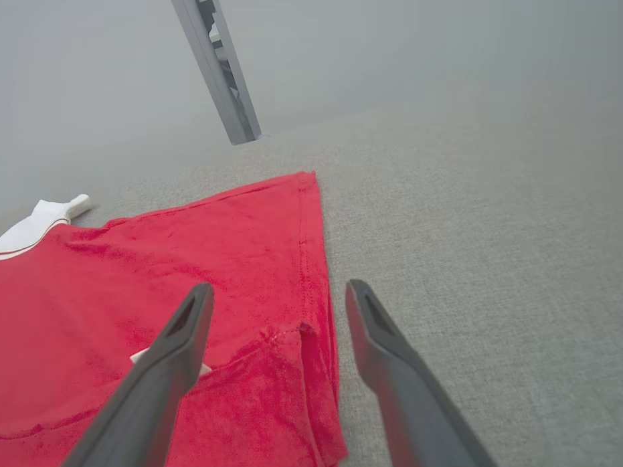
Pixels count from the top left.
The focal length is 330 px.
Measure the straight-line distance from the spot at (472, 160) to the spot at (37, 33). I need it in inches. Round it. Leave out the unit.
28
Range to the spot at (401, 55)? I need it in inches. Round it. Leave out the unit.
24
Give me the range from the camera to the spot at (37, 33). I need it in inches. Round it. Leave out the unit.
21
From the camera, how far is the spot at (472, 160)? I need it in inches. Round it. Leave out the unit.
11
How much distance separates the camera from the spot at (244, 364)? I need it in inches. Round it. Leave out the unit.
6
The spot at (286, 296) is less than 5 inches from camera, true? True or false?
false
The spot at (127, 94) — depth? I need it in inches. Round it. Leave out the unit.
24
